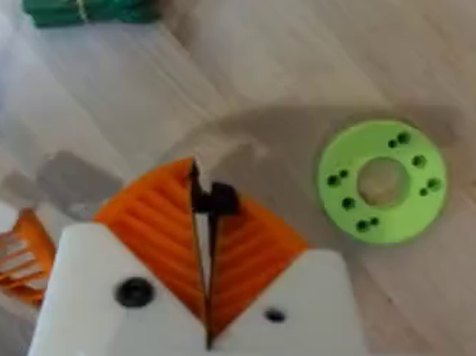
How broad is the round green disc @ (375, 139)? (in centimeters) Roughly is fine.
That'd be about 9 cm.
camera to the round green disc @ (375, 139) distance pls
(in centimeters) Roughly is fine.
I'd say 37 cm.
